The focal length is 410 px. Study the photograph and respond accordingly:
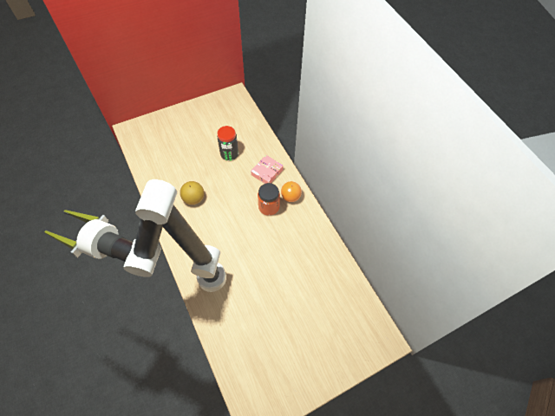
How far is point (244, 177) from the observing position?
139.4 centimetres

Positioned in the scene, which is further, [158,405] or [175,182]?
[158,405]

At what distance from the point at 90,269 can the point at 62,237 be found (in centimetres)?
115.4

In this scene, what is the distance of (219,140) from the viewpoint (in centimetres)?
134.2

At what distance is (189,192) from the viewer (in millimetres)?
1284

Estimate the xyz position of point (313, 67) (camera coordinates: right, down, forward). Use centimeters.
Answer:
(14.3, -55.8, 161.7)

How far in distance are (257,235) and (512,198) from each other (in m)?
0.72

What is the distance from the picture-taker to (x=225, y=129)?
52.86 inches

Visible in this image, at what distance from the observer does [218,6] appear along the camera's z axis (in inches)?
51.20

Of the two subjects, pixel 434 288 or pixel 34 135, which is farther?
pixel 34 135

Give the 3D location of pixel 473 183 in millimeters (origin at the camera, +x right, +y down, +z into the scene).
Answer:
(507, -64, 1034)

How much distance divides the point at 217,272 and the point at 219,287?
2.29 inches

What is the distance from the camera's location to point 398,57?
1115 mm

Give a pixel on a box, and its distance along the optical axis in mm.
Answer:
[266,170], 1375 mm

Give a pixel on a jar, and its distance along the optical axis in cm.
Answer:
(269, 198), 123.9 cm

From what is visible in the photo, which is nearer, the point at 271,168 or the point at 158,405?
the point at 271,168

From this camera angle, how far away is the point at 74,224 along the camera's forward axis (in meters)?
2.17

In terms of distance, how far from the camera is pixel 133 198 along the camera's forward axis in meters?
2.25

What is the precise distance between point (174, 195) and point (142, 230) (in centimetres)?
10.2
